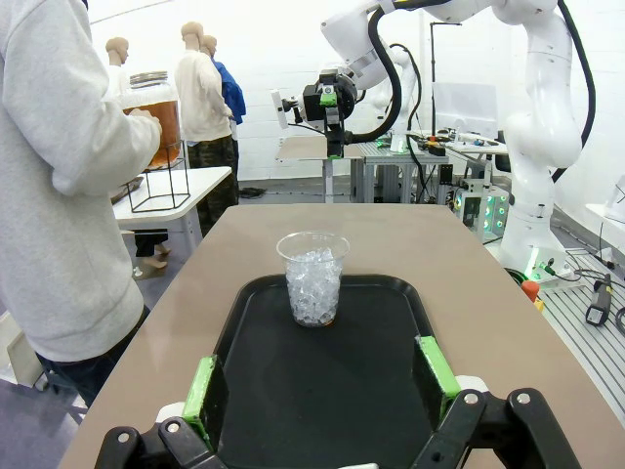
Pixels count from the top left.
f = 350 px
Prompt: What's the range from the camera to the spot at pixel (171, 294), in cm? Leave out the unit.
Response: 54.2

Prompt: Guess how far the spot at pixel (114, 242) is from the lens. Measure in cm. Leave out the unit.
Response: 51.0

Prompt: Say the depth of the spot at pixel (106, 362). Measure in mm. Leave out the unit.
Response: 481

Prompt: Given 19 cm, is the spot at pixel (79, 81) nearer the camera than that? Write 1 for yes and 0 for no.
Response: 0

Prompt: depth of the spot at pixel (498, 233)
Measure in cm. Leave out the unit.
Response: 266.5

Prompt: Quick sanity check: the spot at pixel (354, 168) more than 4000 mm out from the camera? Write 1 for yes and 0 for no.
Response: 0

